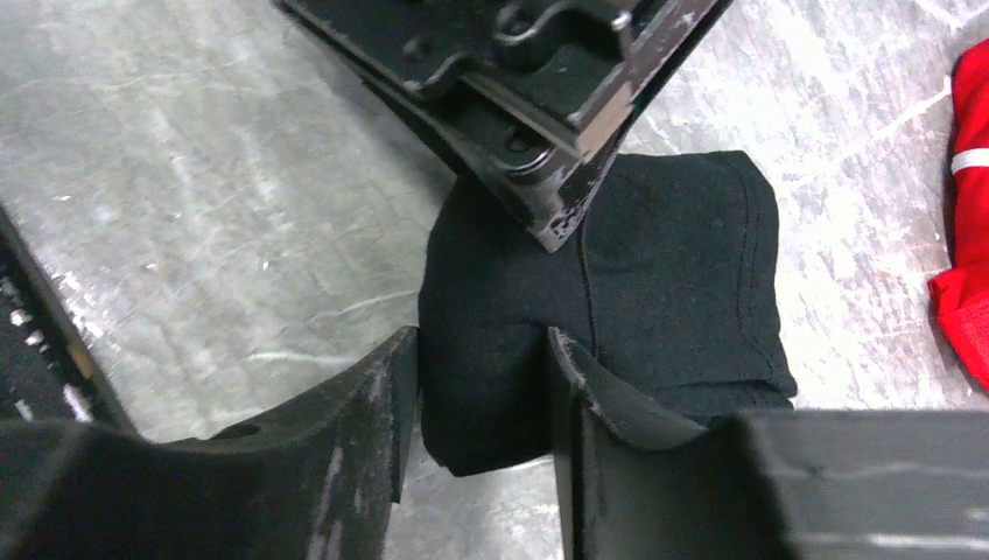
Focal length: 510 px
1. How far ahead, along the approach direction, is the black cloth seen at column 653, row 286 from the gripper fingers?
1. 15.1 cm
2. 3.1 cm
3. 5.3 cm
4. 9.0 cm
2. 3.1 cm
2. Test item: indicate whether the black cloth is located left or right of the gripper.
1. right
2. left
1. right
